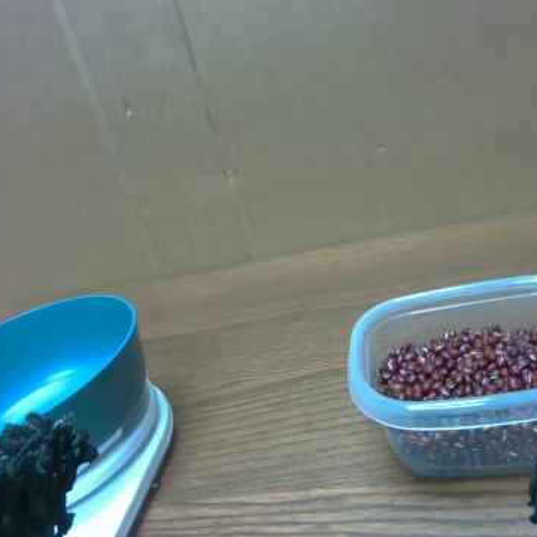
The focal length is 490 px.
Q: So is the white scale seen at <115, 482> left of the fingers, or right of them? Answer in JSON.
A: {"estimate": "left"}
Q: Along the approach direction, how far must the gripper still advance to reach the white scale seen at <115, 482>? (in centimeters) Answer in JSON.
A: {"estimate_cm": 15.4}
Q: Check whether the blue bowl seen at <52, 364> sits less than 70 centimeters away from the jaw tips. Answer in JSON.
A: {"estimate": true}
